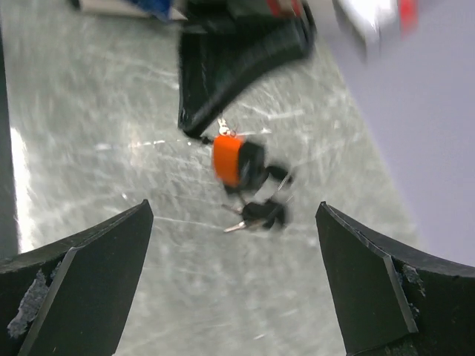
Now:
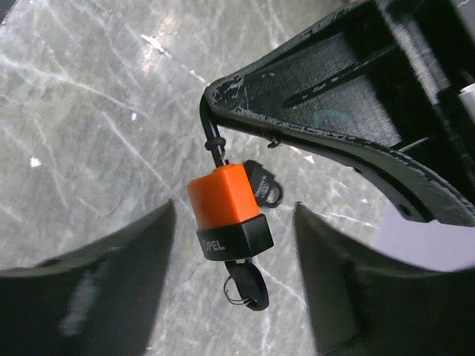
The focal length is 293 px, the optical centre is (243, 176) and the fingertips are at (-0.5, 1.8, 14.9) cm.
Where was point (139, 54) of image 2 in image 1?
[100, 160]
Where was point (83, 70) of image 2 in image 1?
[75, 193]
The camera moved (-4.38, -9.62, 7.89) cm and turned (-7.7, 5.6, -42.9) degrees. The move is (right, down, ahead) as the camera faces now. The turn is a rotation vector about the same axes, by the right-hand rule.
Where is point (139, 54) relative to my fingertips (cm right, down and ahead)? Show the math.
Match in image 1: (100, 160)
Lens distortion: small
Corrected for the turn = (100, 160) rotated by (7.7, -5.6, 42.9) degrees = (128, 8)
Parallax in y = 8 − 54 = -46 px
Pixels from centre = 8 − 176 = -168 px
Depth = (focal length × move down − pixels from centre × move ahead) ÷ parallax = (293 × (-9.62) − (-168) × 7.89) ÷ (-46) = (-2818.66 − (-1325.52)) ÷ (-46) = -1493.14 ÷ (-46) = 32.5 cm
Right of the camera = (x − centre x) × depth ÷ focal length = (139 − 243) × 32.5 ÷ 293 = -11.5 cm
Down from the camera = (y − centre y) × depth ÷ focal length = (54 − 176) × 32.5 ÷ 293 = -13.5 cm
Offset = (right, down, depth) − fingertips = (-11.5, -13.5, 32.5) − (-0.5, 1.8, 14.9) = (-11.0, -15.3, 17.6) cm
Would closing now pinch that exact spot? no
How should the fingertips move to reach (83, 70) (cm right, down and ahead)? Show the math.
Match in image 1: (75, 193)
Lens distortion: small
Corrected for the turn = (75, 193) rotated by (7.7, -5.6, 42.9) degrees = (83, 16)
Parallax in y = 16 − 70 = -54 px
Pixels from centre = 16 − 176 = -160 px
Depth = (focal length × move down − pixels from centre × move ahead) ÷ parallax = (293 × (-9.62) − (-160) × 7.89) ÷ (-54) = (-2818.66 − (-1262.4)) ÷ (-54) = -1556.26 ÷ (-54) = 28.8 cm
Right of the camera ≈ -15.9 cm
Down from the camera ≈ -10.6 cm
Offset = (right, down, depth) − fingertips = (-15.9, -10.6, 28.8) − (-0.5, 1.8, 14.9) = (-15.4, -12.4, 13.9) cm
Would closing now pinch that exact spot? no
